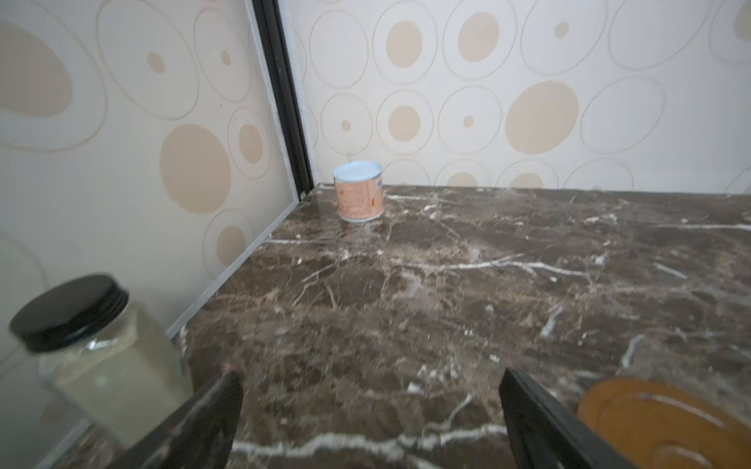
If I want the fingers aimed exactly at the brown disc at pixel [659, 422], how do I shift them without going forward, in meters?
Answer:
0.176 right, then 0.080 down
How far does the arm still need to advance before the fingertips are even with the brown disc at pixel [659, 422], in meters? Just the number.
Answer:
0.032
